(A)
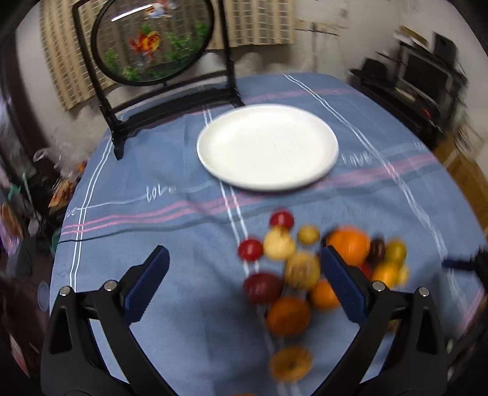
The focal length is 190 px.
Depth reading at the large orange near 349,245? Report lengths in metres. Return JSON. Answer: {"result_m": 0.158}
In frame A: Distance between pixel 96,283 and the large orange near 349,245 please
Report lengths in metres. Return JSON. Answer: {"result_m": 0.343}
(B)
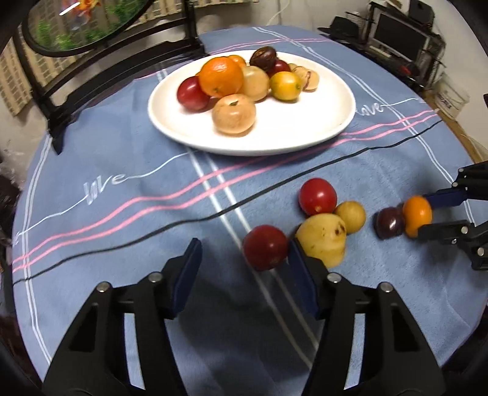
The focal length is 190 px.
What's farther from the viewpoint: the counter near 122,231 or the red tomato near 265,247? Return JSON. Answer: {"result": "counter"}
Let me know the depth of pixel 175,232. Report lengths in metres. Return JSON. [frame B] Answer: {"result_m": 0.137}
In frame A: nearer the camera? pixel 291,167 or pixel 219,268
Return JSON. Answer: {"result": "pixel 219,268"}
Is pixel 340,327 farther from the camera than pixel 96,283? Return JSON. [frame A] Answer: {"result": false}
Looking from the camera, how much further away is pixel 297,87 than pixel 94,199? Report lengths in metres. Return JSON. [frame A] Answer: {"result_m": 0.198}
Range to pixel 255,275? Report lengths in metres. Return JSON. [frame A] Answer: {"result_m": 0.179}
